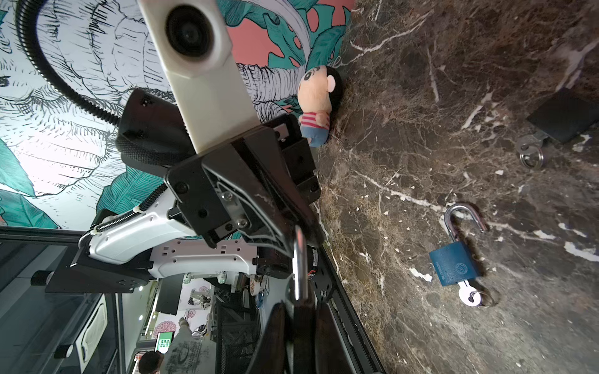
Query: Tell me the distance between pixel (335, 16) and the blue padlock at pixel (454, 262). (Unit: millimeters) Format: JSON
Result: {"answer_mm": 621}
Query: Tell me the distance between pixel (544, 288) and pixel (226, 221). (Unit: millimeters) Format: JSON
Result: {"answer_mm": 254}
Query: Tell me the distance between pixel (270, 93) and pixel (332, 345). (Unit: millimeters) Format: JSON
Result: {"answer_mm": 634}
Query: Tell me the distance between pixel (263, 318) and pixel (356, 227). (Unit: millimeters) Format: JSON
Result: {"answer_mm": 621}
Query: Which is further into the scene, the blue padlock at pixel (454, 262) or pixel (263, 318)? Format: JSON
Result: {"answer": "pixel (263, 318)"}
Query: Is pixel (356, 227) nearer to the camera than pixel (335, 16), or the other way round? Format: JSON
Result: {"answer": "pixel (356, 227)"}
Query: Guess how far pixel (270, 93) is from the lens. (Unit: millimeters) Format: JSON
Result: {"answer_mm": 607}
